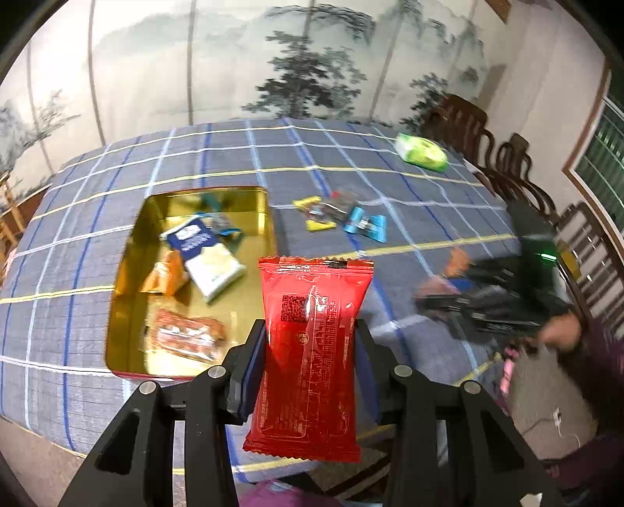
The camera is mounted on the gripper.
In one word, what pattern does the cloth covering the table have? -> Checked
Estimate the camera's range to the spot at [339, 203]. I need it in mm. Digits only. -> 352
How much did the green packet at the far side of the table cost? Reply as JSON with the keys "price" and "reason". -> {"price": null, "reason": "I can't tell the price from a photo."}
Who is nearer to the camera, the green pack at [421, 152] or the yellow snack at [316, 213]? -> yellow snack
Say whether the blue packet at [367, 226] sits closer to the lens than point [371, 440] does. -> no
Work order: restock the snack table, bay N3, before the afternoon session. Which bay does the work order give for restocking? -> The work order gives bay N3.
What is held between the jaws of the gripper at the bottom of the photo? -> A red snack packet
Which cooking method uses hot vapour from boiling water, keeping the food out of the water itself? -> Steaming
